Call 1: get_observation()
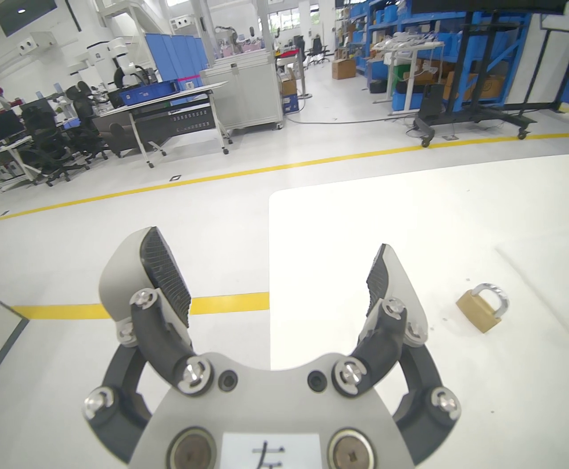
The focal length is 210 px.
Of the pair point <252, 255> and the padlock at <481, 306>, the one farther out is point <252, 255>.
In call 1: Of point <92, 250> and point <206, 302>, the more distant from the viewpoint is point <92, 250>.
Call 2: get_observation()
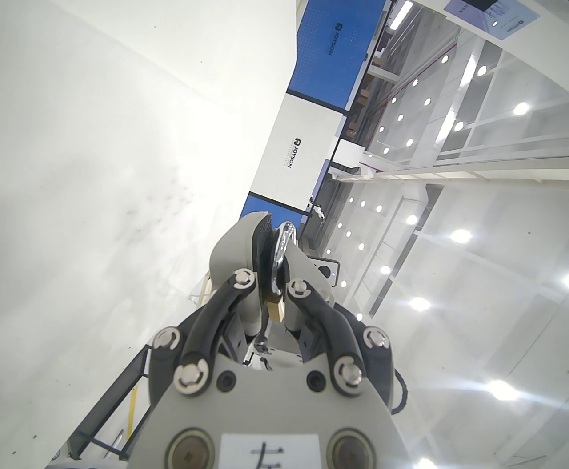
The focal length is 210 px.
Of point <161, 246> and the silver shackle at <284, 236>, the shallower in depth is the silver shackle at <284, 236>.
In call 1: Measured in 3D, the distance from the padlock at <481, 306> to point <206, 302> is 1.2 m.
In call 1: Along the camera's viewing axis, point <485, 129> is 2.2 m out.
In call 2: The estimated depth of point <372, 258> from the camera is 5.5 m.
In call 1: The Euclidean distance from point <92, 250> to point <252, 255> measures 1.5 m.
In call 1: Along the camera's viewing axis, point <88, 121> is 3.3 m out.
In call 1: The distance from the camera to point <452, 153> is 1.9 m.
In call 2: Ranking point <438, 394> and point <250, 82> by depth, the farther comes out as point <438, 394>.
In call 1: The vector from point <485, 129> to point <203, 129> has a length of 3.4 m.
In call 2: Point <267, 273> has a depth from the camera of 0.1 m.
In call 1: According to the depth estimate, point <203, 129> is 2.9 m from the camera.
